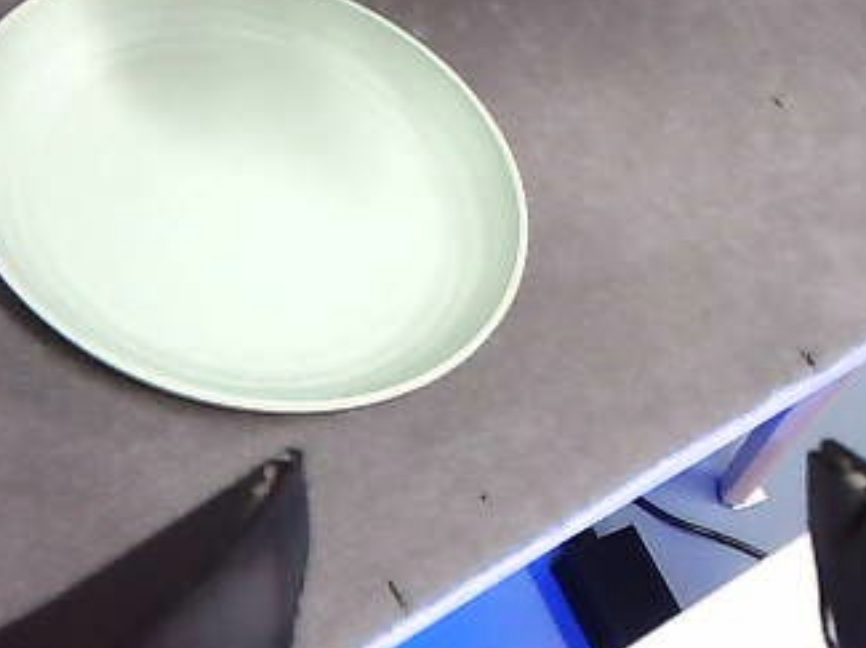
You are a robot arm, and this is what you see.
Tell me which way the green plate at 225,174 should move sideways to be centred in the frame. right
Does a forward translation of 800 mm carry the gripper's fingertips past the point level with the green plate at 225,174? yes
